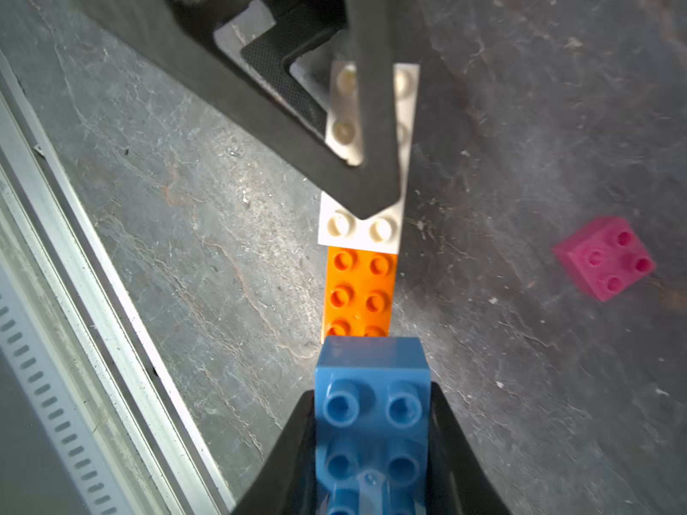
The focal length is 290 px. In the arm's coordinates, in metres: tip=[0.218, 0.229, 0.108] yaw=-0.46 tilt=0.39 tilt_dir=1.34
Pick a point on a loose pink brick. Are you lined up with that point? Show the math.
Loose pink brick: at (605, 258)
Where the gripper would land: (365, 413)
Gap right in the image: about 0.120 m
Gap up in the image: about 0.041 m
Image right, in the arm's axes = (cos(yaw), sin(yaw)) = (cos(-0.46), sin(-0.46)) = (0.896, -0.444)
Image up, in the arm's axes = (-sin(yaw), cos(yaw)) = (0.444, 0.896)
Move = gap right * image right + gap up * image up = 0.120 * (0.896, -0.444) + 0.041 * (0.444, 0.896) = (0.126, -0.017) m
Target = tip + move = (0.218, 0.229) + (0.126, -0.017) = (0.344, 0.212) m
Length of the move = sqrt(0.126^2 + (-0.017)^2) = 0.127 m
Lined up (within 0.02 m)? 0.127 >= 0.02, so no
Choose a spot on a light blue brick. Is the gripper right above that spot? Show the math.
Light blue brick: at (373, 378)
Where the gripper would land: (365, 413)
Gap right in the image: about 0.004 m
Gap up in the image: about 0.020 m
Image right, in the arm's axes = (cos(yaw), sin(yaw)) = (cos(-0.46), sin(-0.46)) = (0.896, -0.444)
Image up, in the arm's axes = (-sin(yaw), cos(yaw)) = (0.444, 0.896)
Move = gap right * image right + gap up * image up = 0.004 * (0.896, -0.444) + 0.020 * (0.444, 0.896) = (0.012, 0.016) m
Target = tip + move = (0.218, 0.229) + (0.012, 0.016) = (0.230, 0.245) m
Length of the move = sqrt(0.012^2 + 0.016^2) = 0.02000 m
Lined up (within 0.02 m)? 0.02000 >= 0.02, so no
